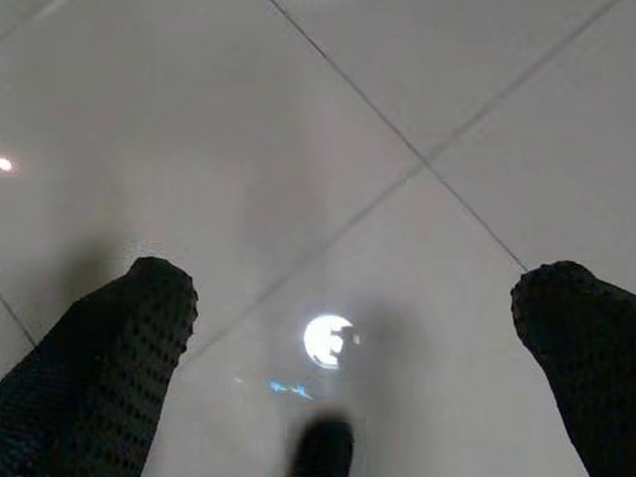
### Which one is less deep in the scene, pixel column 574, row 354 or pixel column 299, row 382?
pixel column 574, row 354

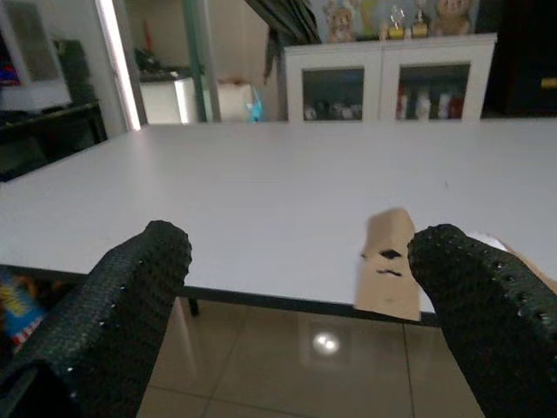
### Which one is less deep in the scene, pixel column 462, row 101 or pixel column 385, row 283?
pixel column 385, row 283

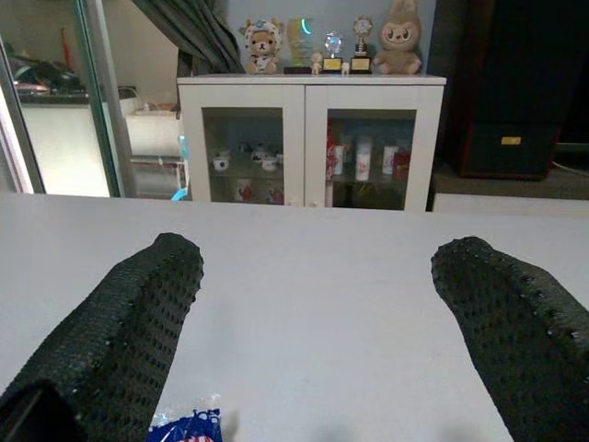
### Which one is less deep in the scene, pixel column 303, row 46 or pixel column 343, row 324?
pixel column 343, row 324

